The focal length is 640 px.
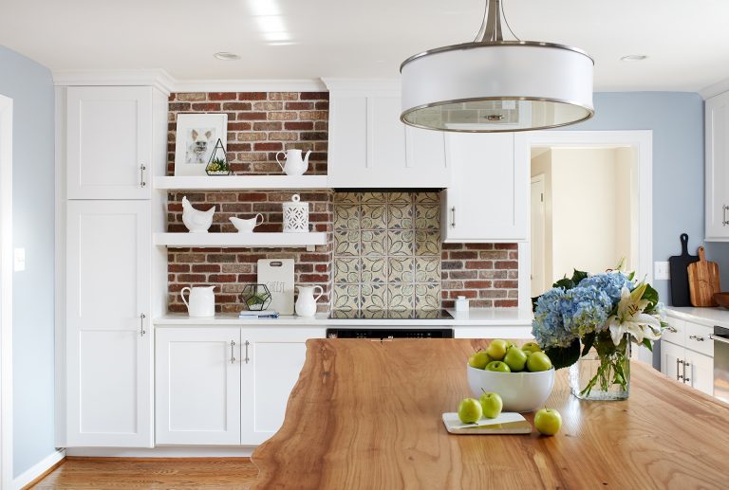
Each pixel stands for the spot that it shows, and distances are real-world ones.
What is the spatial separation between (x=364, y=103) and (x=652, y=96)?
199 cm

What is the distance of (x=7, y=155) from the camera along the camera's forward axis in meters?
3.44

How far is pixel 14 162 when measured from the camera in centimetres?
353

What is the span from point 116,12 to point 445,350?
2112 mm

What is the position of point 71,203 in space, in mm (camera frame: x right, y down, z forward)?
(-1827, -261, 3967)

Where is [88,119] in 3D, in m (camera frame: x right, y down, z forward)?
(-1.73, -0.78, 3.98)

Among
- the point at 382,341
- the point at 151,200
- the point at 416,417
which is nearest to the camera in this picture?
the point at 416,417

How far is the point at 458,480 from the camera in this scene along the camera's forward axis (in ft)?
4.08

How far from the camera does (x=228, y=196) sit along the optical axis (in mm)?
4344

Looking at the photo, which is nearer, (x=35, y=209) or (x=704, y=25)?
(x=704, y=25)

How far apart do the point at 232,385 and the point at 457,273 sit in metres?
1.68

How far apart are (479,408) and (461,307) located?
269cm

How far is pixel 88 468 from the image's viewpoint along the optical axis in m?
3.91

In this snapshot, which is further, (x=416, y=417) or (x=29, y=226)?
(x=29, y=226)

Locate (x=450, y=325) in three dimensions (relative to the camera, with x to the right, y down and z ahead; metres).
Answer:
(0.52, 0.49, 3.88)

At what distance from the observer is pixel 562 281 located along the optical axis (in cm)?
182

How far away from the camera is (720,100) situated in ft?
13.5

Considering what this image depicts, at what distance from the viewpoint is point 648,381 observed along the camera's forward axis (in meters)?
2.05

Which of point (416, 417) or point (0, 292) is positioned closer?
point (416, 417)

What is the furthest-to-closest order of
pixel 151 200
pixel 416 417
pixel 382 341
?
1. pixel 151 200
2. pixel 382 341
3. pixel 416 417

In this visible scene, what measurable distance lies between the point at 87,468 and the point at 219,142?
2211 mm

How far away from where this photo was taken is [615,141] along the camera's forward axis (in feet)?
14.3

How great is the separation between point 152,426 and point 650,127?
12.5 feet
